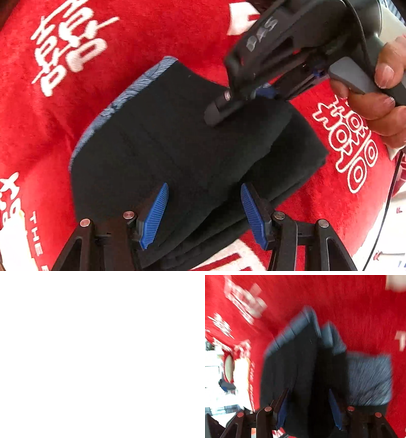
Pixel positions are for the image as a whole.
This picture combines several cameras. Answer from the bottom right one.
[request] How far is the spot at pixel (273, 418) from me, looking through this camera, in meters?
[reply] 0.067m
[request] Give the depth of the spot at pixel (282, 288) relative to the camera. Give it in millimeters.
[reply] 149mm
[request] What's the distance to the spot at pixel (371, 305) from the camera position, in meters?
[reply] 0.129m
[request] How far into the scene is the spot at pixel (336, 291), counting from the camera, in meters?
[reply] 0.139m
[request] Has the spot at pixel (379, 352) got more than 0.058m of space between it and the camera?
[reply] Yes
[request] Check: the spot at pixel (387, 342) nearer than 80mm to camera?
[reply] No
